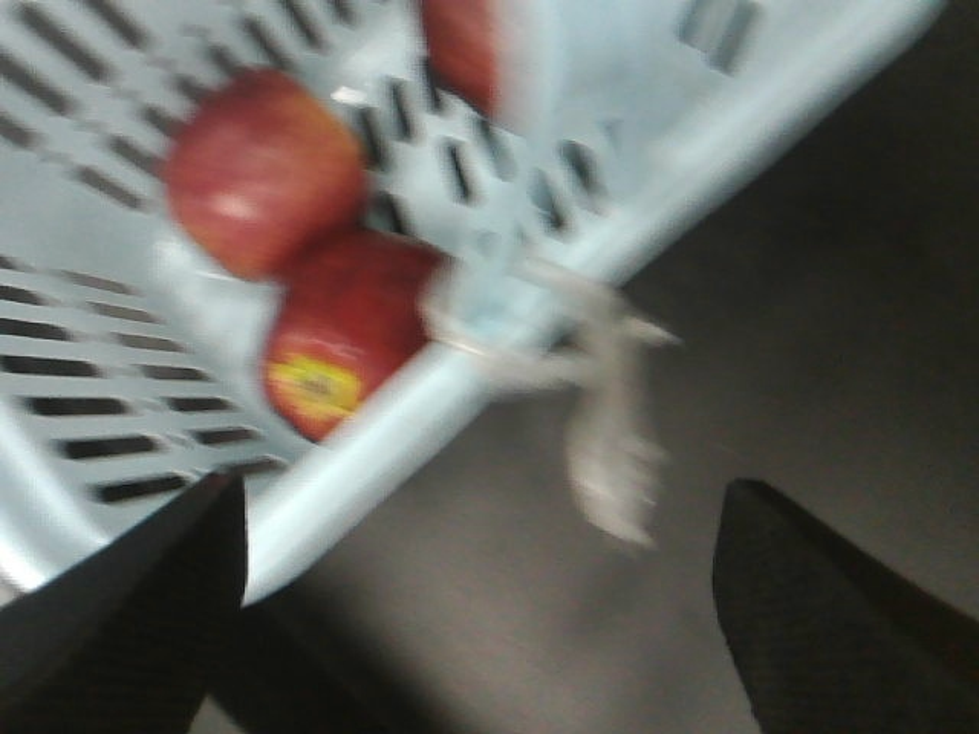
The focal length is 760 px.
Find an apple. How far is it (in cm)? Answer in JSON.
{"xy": [346, 331], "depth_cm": 25.8}
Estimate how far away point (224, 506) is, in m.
0.11
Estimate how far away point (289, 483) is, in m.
0.19
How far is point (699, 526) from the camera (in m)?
0.30
